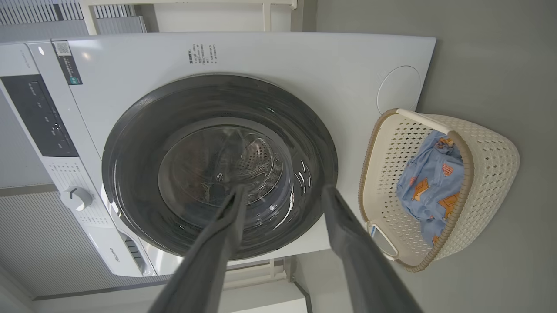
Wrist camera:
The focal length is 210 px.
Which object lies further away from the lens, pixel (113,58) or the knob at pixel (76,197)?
the knob at pixel (76,197)

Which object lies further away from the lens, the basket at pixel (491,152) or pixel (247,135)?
pixel (247,135)

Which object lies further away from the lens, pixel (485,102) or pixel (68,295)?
pixel (68,295)

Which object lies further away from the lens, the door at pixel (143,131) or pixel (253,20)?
pixel (253,20)

